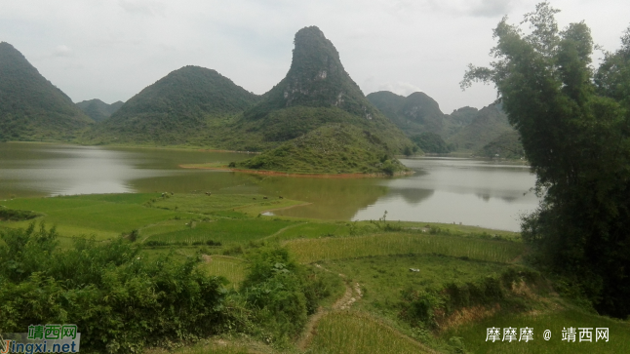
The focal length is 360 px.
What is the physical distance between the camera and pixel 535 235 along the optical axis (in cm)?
1434

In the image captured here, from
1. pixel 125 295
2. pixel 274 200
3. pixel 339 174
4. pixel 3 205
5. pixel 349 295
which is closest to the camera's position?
pixel 125 295

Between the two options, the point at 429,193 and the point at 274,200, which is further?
the point at 429,193

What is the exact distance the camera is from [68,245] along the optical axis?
1263 cm

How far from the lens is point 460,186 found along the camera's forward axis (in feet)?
133

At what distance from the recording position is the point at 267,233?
16.4 meters

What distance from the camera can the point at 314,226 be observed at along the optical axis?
18.5 metres

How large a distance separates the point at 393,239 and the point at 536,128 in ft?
20.4

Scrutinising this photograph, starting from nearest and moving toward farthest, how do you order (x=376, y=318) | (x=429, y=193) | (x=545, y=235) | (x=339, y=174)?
(x=376, y=318) → (x=545, y=235) → (x=429, y=193) → (x=339, y=174)

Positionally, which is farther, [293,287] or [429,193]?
[429,193]

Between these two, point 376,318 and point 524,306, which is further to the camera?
point 524,306

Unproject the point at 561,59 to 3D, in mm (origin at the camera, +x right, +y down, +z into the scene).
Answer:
(7867, -3743, 11667)

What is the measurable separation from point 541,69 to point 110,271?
12.8 metres

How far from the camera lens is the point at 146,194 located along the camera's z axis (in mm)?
26315

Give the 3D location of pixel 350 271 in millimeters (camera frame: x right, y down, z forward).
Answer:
(1047, 2811, 10737)

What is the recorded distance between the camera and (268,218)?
20.3 meters

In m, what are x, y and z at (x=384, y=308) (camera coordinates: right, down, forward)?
(1.55, 2.94, 8.10)

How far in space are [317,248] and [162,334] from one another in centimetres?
807

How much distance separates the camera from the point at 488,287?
9.31m

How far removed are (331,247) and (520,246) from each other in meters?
7.59

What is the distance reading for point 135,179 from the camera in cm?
3554

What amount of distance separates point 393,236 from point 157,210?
44.9 feet

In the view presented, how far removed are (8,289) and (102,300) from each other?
1198 millimetres
